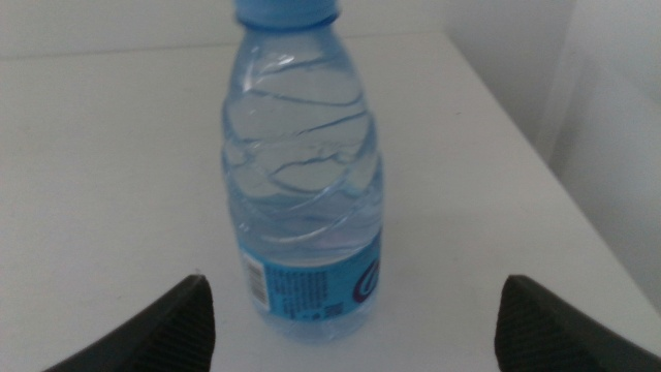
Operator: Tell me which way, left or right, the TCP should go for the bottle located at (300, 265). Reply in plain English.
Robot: Compared with the jaws, the bottle located at (300, 265) is off to the left.
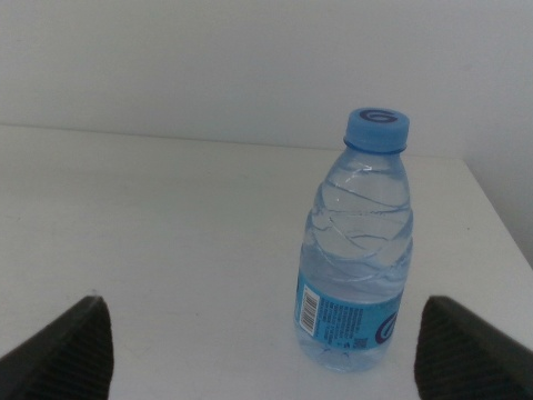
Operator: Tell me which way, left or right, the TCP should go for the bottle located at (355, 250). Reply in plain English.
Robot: Compared with the jaws, the bottle located at (355, 250) is off to the right.
